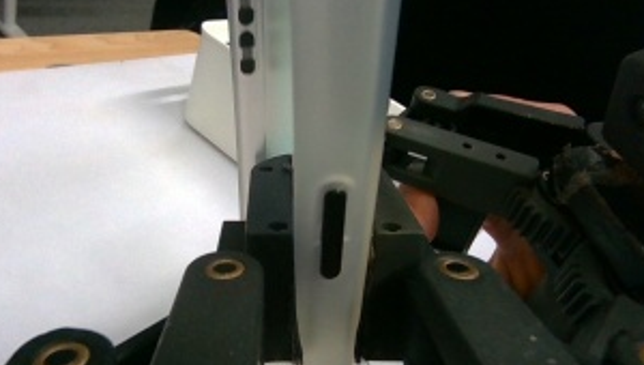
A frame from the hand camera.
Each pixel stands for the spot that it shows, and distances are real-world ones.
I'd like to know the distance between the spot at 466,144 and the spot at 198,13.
141.4 cm
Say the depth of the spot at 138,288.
27.0 cm
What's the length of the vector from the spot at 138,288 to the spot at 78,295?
3.4 cm
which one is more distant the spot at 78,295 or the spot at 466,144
the spot at 78,295
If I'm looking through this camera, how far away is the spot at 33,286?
24.2 cm
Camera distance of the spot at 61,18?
187.1 cm
